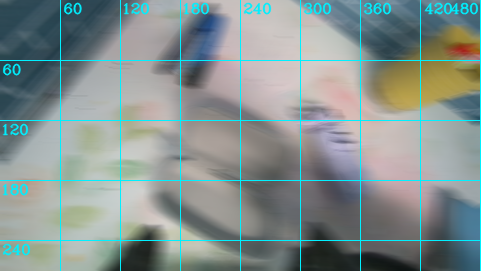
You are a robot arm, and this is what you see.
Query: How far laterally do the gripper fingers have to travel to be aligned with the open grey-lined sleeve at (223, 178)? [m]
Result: 0.015 meters left.
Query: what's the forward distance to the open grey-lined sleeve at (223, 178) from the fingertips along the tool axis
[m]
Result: Around 0.170 meters.
